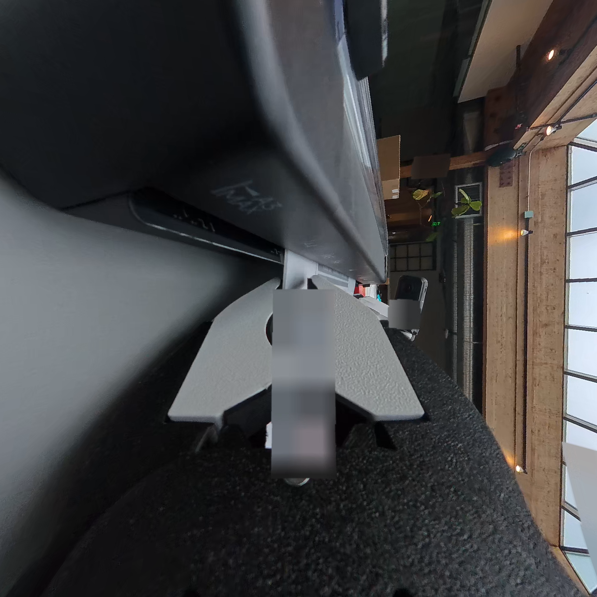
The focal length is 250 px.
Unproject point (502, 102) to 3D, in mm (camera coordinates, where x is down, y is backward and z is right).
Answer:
(-3744, -4784, 3905)

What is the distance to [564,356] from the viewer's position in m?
4.59

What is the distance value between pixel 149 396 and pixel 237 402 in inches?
0.97

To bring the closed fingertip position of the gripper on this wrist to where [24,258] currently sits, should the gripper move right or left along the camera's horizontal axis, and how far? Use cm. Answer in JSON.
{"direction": "left", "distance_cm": 6.3}

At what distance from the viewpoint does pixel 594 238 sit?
4.31 m

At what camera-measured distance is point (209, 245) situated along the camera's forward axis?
106 millimetres

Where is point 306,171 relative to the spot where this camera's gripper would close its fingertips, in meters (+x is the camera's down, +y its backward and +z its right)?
(-0.016, 0.094, 0.003)

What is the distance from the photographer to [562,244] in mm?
4547

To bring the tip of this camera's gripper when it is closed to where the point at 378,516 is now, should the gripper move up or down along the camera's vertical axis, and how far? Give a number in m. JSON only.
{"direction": "down", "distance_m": 0.047}

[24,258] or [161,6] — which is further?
[24,258]

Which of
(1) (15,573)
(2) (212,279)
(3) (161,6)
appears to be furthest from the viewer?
(2) (212,279)

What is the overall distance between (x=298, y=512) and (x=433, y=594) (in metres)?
0.02

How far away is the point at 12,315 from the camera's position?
0.06 metres

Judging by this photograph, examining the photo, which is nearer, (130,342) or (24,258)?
(24,258)

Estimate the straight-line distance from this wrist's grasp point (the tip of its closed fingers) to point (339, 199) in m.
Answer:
0.08

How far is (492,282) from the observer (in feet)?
16.22

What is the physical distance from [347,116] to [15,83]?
0.07 meters

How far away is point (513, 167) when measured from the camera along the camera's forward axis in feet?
15.62

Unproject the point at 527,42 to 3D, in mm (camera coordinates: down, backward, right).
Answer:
(-4028, -3945, 3607)

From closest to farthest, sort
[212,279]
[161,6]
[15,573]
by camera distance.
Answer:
[161,6] < [15,573] < [212,279]

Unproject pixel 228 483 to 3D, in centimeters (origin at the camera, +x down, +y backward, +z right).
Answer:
(3.5, -4.7, -1.3)

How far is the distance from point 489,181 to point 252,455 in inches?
258.48

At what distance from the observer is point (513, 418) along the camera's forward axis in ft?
15.88

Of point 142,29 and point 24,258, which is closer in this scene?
point 142,29

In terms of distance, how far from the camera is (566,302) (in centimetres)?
467.0

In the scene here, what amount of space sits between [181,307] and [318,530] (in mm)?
85

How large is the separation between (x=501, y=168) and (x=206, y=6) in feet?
21.89
